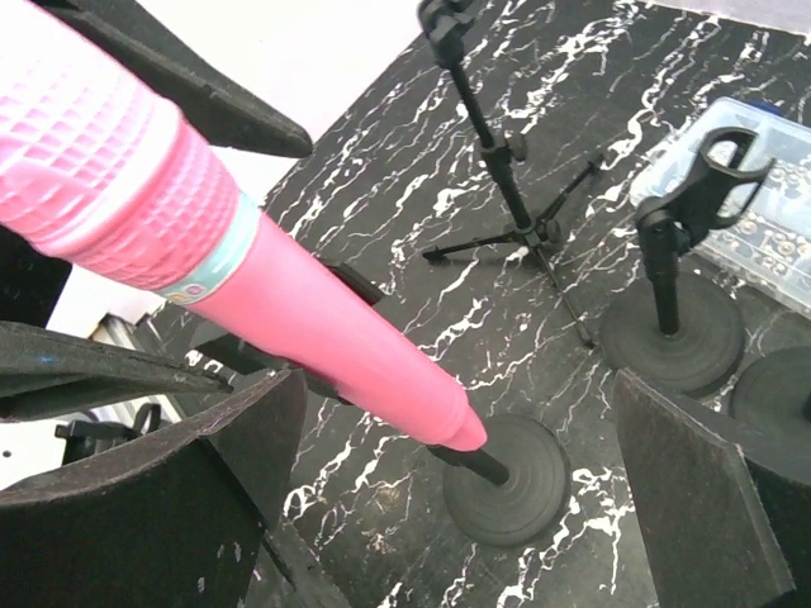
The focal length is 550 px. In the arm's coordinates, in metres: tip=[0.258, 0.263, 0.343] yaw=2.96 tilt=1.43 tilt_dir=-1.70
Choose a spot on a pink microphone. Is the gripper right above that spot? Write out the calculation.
Pink microphone: pixel (62, 148)
Spot straight below the gripper: (613, 545)
Offset right in the image ≈ -0.050 m
Offset up in the image ≈ 0.022 m
Image right, in the arm's axes = (cos(yaw), sin(yaw)) = (cos(2.96), sin(2.96)) = (-0.984, 0.181)
Image up, in the arm's axes = (-sin(yaw), cos(yaw)) = (-0.181, -0.984)
Move = offset right * image right + offset up * image up = -0.050 * (-0.984, 0.181) + 0.022 * (-0.181, -0.984) = (0.045, -0.031) m
New position = tip + move = (0.258, 0.263) + (0.045, -0.031) = (0.303, 0.232) m
Length of the move = sqrt(0.045^2 + (-0.031)^2) = 0.055 m
Lined up (within 0.02 m)? 0.055 >= 0.02, so no
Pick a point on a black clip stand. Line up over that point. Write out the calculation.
Black clip stand: pixel (670, 322)
Spot straight below the gripper: (613, 545)
Offset right in the image ≈ 0.073 m
Offset up in the image ≈ 0.152 m
Image right, in the arm's axes = (cos(yaw), sin(yaw)) = (cos(2.96), sin(2.96)) = (-0.984, 0.181)
Image up, in the arm's axes = (-sin(yaw), cos(yaw)) = (-0.181, -0.984)
Move = offset right * image right + offset up * image up = 0.073 * (-0.984, 0.181) + 0.152 * (-0.181, -0.984) = (-0.099, -0.136) m
New position = tip + move = (0.258, 0.263) + (-0.099, -0.136) = (0.159, 0.127) m
Length of the move = sqrt((-0.099)^2 + (-0.136)^2) = 0.168 m
Lined up to begin with (within 0.02 m)? 0.168 >= 0.02, so no
